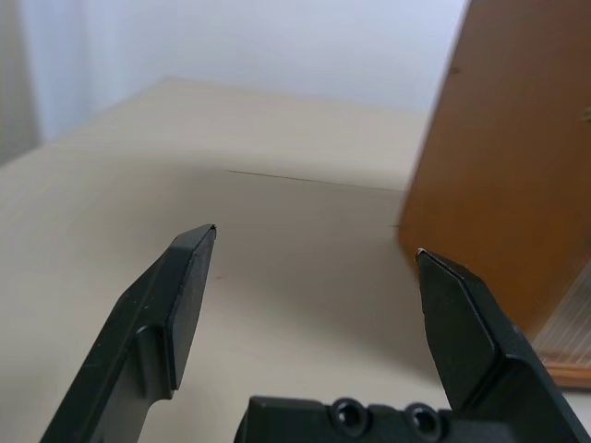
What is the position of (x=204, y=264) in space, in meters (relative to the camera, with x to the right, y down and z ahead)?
(-0.024, 0.011, 0.095)

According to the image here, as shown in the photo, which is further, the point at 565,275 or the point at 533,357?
the point at 565,275

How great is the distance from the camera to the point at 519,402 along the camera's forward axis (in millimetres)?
67

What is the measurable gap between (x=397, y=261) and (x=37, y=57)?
2.006 feet

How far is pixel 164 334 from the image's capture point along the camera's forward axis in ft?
0.221

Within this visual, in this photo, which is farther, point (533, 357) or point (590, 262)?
point (590, 262)

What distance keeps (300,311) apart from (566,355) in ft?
0.417

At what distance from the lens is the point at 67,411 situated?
55mm

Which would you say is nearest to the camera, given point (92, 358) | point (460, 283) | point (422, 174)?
point (92, 358)

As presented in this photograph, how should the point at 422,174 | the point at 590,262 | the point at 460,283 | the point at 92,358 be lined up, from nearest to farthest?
the point at 92,358, the point at 460,283, the point at 590,262, the point at 422,174

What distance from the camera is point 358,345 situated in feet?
0.599

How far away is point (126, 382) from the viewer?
0.062 metres

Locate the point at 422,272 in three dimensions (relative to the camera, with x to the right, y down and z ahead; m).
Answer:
(0.037, 0.015, 0.107)

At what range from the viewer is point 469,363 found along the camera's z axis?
0.077 meters

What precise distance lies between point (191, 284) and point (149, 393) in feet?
0.076

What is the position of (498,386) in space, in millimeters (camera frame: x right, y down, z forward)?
(40, 33, 71)

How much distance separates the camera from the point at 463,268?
93mm

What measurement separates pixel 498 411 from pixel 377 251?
19.6 cm

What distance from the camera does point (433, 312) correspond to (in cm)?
9.6

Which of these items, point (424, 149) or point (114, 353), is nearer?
point (114, 353)

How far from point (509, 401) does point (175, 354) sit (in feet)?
0.214

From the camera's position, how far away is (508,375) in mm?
69
